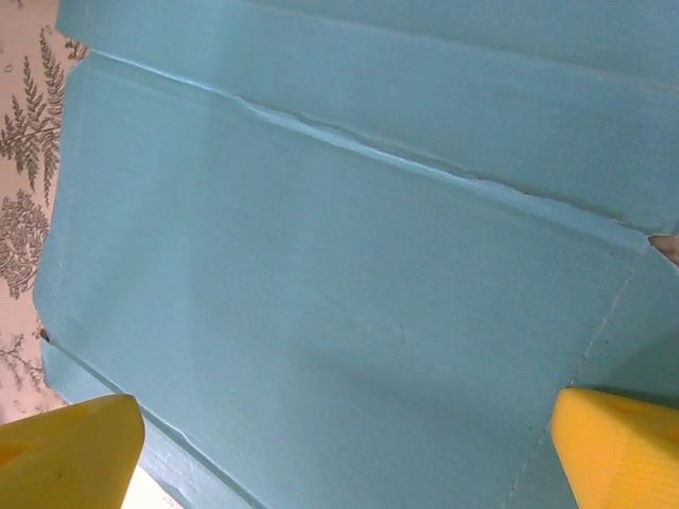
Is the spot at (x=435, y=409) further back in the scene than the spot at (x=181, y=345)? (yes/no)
No
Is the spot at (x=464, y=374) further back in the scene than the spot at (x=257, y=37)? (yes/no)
No
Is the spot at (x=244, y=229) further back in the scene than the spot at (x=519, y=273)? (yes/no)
Yes
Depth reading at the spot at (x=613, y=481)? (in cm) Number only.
7.5
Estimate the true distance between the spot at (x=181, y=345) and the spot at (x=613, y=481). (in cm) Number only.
13.9
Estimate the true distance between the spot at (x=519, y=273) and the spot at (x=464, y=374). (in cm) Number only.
3.0
